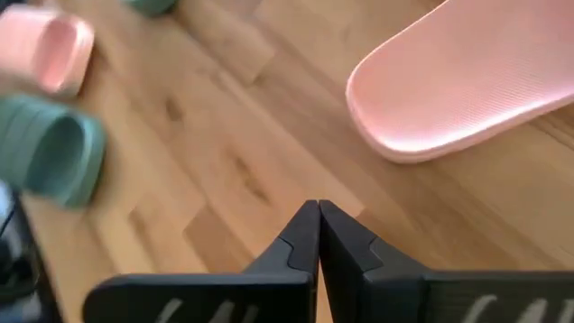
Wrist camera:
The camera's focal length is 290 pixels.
Question: Could you estimate how far point (74, 41) is from the camera? (Unit: cm)
Answer: 36.2 centimetres.

Question: Estimate, in the real 3D scene, the distance from point (70, 287) to point (74, 41). (Unit: cm)
Answer: 29.1 centimetres.

Question: Tell which is farther away: point (172, 38) or point (398, 210).
Answer: Point (172, 38).

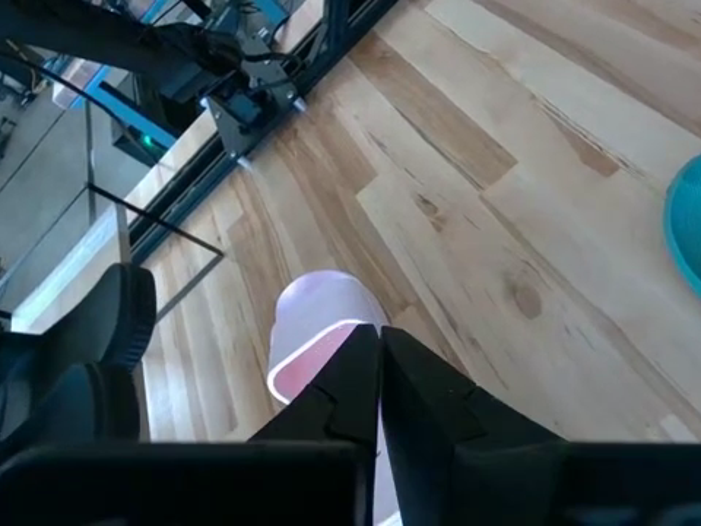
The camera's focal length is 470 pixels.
Question: Could you estimate how far point (666, 382) is from the camera? (Unit: cm)
Answer: 27.6 centimetres.

Question: Estimate, in the real 3D scene, the distance from point (666, 382) to point (205, 501). (Unit: cm)
Answer: 31.5 centimetres.

Question: Tell which is farther away: point (348, 227) or point (307, 335).
Answer: Point (348, 227).

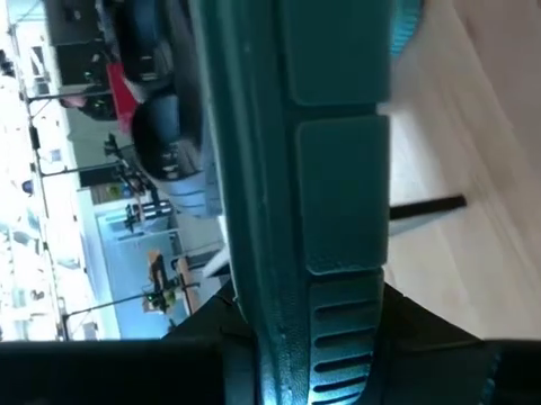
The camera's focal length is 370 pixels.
Question: Could you estimate how far point (42, 269) is from the camera? (Unit: cm)
Answer: 363.7 centimetres.

Question: Estimate, in the real 3D scene, the distance from point (61, 110) to point (106, 92). (Unit: cm)
Answer: 51.2 centimetres.

Question: Tell which is farther away: point (29, 176) or point (286, 332).
Answer: Point (29, 176).

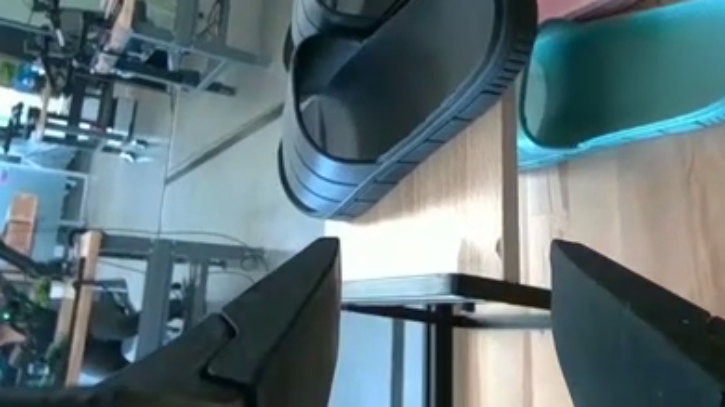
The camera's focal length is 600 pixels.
Question: Could you estimate how far point (279, 216) is from the camera? (Unit: cm)
Answer: 299.4 centimetres.

Question: Estimate, in the real 3D scene, the distance from point (428, 355) to point (337, 93). (Unit: cm)
Answer: 26.9 centimetres.

Question: Tell which is farther away: point (337, 93) or point (493, 296).
Answer: Point (337, 93).

